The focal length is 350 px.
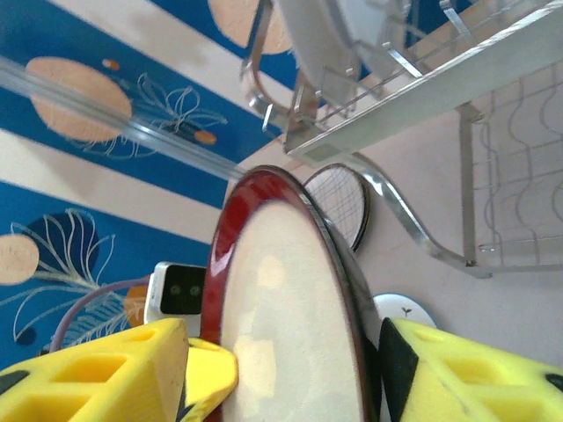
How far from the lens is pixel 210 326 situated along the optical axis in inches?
9.78

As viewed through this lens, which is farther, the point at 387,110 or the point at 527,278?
the point at 527,278

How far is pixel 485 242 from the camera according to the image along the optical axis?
460 millimetres

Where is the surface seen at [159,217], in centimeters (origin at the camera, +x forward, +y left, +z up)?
(91.1, 31.7, -1.7)

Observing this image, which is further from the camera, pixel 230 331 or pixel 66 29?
pixel 66 29

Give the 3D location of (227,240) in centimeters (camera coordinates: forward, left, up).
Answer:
(23.4, 3.5, -2.0)

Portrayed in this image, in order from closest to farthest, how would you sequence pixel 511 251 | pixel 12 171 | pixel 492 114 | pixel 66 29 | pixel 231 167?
pixel 511 251, pixel 492 114, pixel 66 29, pixel 12 171, pixel 231 167

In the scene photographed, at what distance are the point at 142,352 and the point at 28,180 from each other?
877mm

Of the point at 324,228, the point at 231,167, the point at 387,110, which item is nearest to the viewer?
the point at 324,228

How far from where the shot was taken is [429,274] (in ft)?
1.783

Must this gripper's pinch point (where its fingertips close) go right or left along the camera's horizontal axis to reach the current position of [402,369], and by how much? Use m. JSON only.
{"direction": "right", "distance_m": 0.026}

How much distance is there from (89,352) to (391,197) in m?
0.354

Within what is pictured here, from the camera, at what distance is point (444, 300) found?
509mm

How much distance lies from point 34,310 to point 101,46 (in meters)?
0.560

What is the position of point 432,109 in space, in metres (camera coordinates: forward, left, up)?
(0.204, -0.090, 0.060)

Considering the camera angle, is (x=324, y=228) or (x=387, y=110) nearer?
(x=324, y=228)

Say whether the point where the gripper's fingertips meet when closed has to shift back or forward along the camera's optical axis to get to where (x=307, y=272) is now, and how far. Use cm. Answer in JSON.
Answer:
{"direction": "forward", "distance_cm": 5.0}

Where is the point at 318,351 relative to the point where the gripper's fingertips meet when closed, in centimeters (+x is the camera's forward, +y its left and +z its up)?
(3.7, -1.4, -2.0)

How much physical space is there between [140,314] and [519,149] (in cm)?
82.6

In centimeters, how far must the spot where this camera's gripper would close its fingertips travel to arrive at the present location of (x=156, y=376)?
3.5

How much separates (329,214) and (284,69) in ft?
1.012

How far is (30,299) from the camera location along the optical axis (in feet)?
2.351

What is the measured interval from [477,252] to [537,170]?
126 mm

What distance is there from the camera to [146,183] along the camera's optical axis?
911 millimetres

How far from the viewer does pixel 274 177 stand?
5.99 inches

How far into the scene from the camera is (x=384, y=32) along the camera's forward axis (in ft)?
0.660

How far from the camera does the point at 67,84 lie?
0.807m
